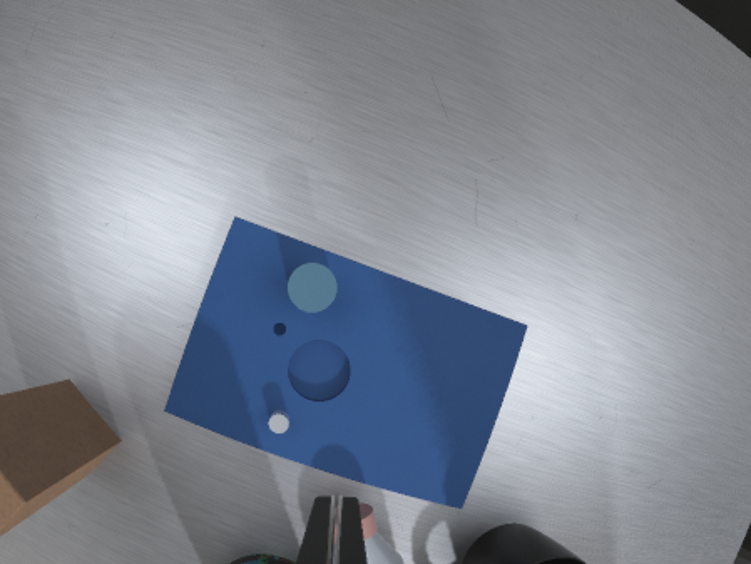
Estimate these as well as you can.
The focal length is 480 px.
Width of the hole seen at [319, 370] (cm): 3.7 centimeters
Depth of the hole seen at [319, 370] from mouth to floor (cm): 0.7 centimeters
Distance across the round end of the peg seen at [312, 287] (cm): 2.6 centimeters
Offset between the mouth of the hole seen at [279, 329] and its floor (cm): 0.8 centimeters
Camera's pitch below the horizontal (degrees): 81 deg
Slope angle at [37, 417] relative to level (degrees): 90 deg
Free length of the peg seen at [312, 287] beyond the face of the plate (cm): 3.4 centimeters
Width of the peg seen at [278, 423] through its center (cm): 1.1 centimeters
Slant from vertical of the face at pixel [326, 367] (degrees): 90 deg
